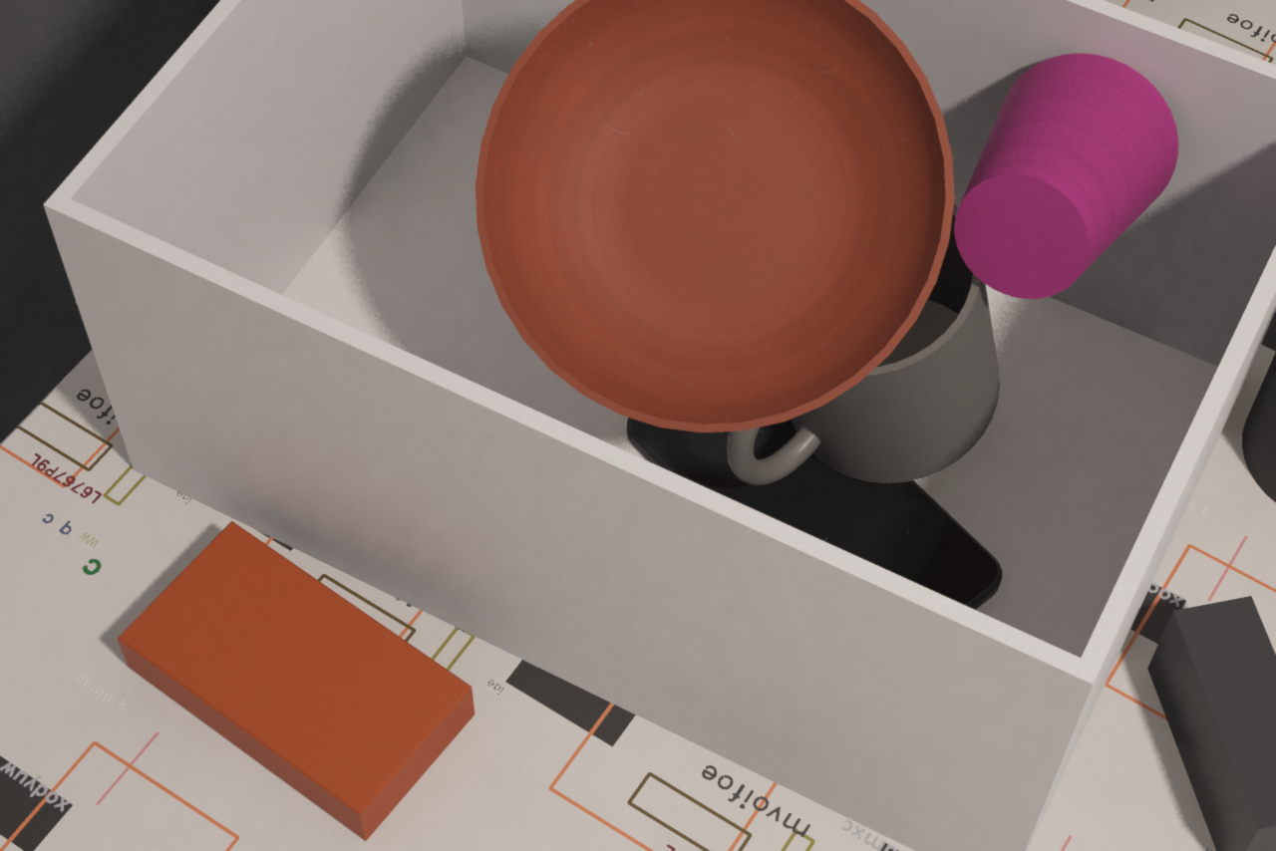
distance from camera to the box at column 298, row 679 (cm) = 81.8
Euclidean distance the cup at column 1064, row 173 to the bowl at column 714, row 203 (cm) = 12.8
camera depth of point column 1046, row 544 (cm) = 87.8
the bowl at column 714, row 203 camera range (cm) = 81.7
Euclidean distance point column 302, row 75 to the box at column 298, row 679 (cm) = 23.7
